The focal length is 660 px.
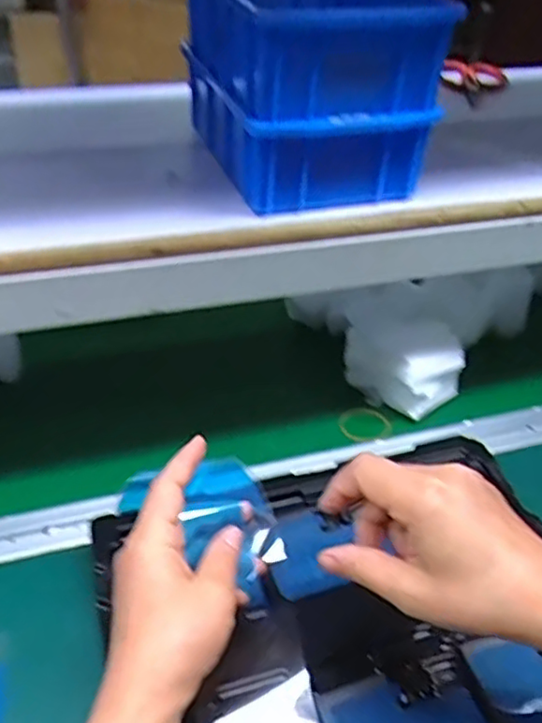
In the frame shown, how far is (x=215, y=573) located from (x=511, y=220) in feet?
1.09

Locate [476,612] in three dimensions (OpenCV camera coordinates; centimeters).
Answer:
(9.7, 11.9, 30.9)

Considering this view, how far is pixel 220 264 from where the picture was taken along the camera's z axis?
43.3cm

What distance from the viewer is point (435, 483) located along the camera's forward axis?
1.055 feet

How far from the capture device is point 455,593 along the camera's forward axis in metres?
0.31

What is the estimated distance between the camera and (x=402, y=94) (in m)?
0.41

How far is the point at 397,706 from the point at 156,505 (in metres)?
0.19

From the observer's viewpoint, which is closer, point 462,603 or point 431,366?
point 462,603

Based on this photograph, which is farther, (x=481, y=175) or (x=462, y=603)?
(x=481, y=175)

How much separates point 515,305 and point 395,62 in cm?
42.1

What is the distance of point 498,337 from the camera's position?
2.466ft

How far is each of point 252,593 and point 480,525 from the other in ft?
0.59

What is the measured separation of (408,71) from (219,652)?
346 millimetres

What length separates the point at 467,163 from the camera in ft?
1.85

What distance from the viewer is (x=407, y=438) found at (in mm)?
593

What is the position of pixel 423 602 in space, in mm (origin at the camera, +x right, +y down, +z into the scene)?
(75, 118, 319)

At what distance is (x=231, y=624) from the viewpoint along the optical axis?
1.132 feet

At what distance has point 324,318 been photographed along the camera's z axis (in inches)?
27.90

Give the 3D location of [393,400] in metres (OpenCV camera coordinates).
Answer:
(0.118, 0.037, 0.629)

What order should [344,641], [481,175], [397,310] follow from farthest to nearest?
[397,310] → [481,175] → [344,641]

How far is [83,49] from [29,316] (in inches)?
100.04

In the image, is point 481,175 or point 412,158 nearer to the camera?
point 412,158

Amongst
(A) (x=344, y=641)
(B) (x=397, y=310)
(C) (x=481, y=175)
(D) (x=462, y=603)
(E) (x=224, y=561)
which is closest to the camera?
(D) (x=462, y=603)
